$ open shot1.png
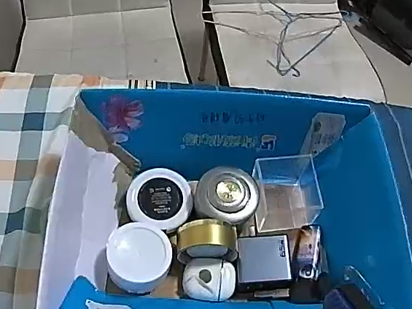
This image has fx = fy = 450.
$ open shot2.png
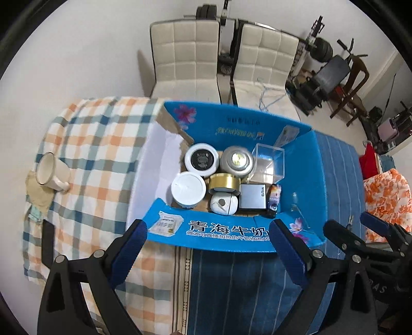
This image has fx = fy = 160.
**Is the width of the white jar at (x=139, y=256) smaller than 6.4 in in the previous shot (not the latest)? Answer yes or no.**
yes

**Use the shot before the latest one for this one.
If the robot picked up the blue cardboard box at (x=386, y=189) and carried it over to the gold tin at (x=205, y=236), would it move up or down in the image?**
down

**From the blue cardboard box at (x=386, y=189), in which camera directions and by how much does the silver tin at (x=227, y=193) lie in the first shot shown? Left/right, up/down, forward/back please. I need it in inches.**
left by 6.4 in / down by 0.2 in / forward by 2.2 in

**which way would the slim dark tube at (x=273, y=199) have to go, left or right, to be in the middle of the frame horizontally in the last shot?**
left

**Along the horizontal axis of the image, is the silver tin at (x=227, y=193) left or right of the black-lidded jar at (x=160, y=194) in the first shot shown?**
right

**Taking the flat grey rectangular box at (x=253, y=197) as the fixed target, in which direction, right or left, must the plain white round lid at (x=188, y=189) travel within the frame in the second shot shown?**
right

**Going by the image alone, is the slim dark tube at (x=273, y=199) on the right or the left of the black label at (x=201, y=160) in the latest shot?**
right

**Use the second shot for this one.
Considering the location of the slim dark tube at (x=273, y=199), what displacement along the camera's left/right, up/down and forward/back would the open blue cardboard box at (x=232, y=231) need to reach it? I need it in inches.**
right by 3.9 in / up by 1.8 in / forward by 2.3 in

